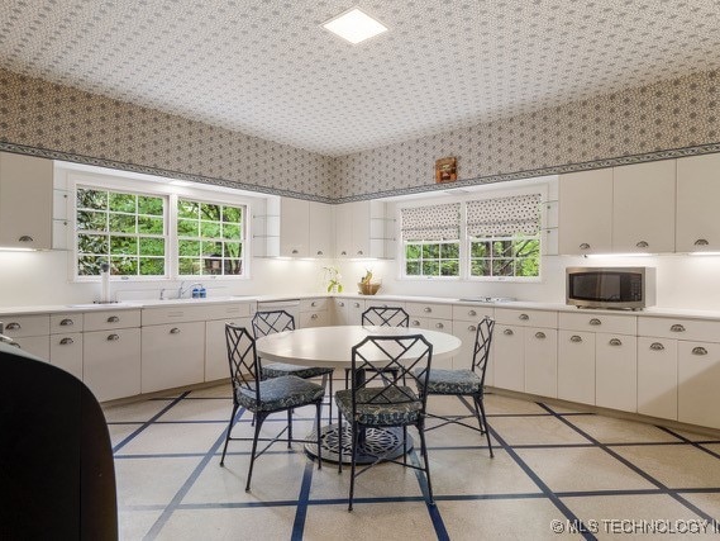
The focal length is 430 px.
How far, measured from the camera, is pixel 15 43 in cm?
324

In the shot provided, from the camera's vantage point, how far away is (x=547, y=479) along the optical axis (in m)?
2.60

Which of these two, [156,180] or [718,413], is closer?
[718,413]

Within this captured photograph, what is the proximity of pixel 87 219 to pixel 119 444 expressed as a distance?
8.01 feet

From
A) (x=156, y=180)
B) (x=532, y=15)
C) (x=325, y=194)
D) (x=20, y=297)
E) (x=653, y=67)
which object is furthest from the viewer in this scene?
(x=325, y=194)

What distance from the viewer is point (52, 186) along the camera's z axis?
387cm

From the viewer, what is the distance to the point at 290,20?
2.88 meters

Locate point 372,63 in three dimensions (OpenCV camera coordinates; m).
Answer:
(0.11, -1.66, 3.45)

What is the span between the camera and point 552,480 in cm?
258

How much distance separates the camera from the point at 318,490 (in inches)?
98.9

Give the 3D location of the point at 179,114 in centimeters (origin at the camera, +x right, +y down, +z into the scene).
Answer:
(-192, -166, 463)

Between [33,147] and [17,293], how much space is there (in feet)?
4.29

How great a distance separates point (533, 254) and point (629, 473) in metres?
2.58

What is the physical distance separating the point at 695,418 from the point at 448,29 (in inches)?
137

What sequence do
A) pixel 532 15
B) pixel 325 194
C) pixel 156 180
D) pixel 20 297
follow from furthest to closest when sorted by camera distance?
pixel 325 194
pixel 156 180
pixel 20 297
pixel 532 15

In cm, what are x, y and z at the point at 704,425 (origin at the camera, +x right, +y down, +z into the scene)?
(266, 119, 321)

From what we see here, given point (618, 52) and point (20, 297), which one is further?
point (20, 297)

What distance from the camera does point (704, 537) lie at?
2.04 m

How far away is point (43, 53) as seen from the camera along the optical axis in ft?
11.1

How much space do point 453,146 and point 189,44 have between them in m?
3.03

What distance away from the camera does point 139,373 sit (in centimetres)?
414

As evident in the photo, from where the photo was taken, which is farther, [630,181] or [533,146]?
[533,146]

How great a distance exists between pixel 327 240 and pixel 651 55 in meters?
4.27
